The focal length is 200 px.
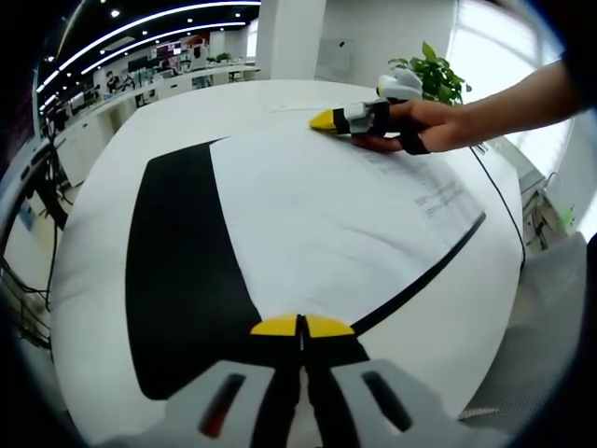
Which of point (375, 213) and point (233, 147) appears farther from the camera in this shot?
point (233, 147)

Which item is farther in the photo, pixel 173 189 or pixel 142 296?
pixel 173 189

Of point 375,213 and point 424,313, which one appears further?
point 375,213

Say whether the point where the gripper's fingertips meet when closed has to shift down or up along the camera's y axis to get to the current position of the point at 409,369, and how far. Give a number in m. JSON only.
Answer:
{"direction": "down", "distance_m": 0.047}

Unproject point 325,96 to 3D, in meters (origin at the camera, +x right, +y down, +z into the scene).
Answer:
(0.085, -0.445, 0.578)

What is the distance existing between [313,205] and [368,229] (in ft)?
0.189

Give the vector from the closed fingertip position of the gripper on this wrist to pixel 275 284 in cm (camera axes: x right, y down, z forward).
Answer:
(-2.1, -1.6, 2.0)

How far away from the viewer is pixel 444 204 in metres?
0.214

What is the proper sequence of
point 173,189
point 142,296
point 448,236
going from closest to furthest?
1. point 142,296
2. point 448,236
3. point 173,189

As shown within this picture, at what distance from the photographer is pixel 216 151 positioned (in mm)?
255

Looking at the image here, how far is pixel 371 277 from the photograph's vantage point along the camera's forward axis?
0.468 ft

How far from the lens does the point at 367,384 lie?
0.050m

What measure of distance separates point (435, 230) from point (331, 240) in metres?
0.123

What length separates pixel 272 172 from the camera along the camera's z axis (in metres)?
0.225

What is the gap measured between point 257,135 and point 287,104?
242 mm

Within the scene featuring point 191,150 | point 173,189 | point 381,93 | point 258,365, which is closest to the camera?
point 258,365

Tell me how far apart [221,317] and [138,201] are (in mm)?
183

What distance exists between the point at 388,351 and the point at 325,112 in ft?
1.003

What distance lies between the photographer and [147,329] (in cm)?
9.7

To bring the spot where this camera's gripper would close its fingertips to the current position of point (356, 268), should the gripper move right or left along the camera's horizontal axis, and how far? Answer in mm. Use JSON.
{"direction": "right", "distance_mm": 41}

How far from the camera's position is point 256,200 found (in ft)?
0.629

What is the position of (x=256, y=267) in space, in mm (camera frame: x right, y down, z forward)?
(-34, 32, 143)

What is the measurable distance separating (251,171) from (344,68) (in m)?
3.299

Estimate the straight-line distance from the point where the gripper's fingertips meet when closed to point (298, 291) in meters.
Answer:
0.021

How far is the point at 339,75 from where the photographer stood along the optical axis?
2494mm

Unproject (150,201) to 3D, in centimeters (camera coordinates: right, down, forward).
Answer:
(-17.6, -2.7, 18.1)

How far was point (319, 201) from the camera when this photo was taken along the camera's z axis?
0.196 m
